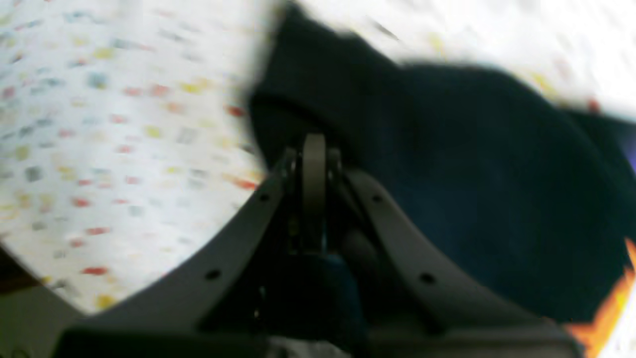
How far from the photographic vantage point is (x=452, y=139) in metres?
0.173

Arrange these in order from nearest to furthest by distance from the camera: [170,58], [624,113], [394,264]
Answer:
[394,264]
[624,113]
[170,58]

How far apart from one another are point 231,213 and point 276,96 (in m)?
0.096

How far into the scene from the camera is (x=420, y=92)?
173 millimetres

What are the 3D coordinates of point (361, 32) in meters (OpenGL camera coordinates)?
(0.030, 0.101, -0.187)

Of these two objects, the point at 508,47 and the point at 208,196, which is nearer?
the point at 508,47

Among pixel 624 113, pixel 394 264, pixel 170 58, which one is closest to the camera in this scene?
pixel 394 264

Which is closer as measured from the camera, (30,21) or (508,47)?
(508,47)

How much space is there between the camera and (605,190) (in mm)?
159

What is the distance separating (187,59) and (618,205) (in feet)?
0.995

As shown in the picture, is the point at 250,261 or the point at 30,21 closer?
the point at 250,261

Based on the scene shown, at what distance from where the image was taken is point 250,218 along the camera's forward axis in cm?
7.7

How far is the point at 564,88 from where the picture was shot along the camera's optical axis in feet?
0.560

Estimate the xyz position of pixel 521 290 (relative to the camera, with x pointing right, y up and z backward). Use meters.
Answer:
(0.130, -0.071, -0.173)

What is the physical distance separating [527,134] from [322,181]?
0.149 meters

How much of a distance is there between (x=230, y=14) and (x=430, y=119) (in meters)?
0.163

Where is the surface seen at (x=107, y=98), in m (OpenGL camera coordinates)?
(-0.173, 0.066, -0.222)

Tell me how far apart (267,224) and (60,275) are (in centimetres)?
27.5

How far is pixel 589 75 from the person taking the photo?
16.8 cm

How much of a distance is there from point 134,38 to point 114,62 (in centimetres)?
2.7

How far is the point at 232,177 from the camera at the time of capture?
211mm

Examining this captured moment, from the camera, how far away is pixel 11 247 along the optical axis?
9.51 inches

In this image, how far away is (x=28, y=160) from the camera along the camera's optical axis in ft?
0.776
